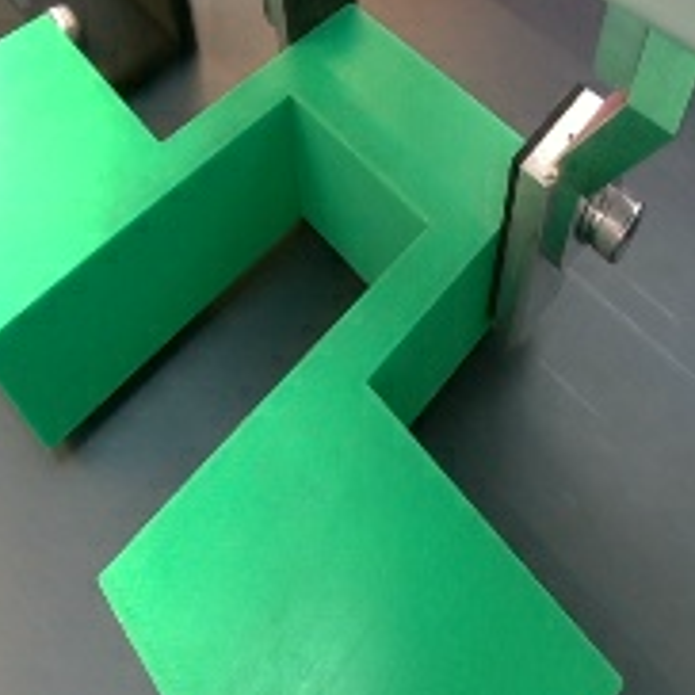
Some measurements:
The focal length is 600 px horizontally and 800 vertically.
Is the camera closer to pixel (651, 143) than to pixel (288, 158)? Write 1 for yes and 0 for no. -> 1
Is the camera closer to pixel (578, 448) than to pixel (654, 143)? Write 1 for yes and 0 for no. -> 0
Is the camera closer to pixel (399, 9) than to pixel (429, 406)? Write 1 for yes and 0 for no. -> 0
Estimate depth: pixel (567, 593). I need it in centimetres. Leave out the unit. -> 11.9
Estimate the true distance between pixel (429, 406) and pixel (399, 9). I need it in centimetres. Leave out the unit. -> 11.4
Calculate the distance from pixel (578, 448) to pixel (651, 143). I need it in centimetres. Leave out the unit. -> 5.6
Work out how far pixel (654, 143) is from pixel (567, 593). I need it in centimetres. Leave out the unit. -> 6.8
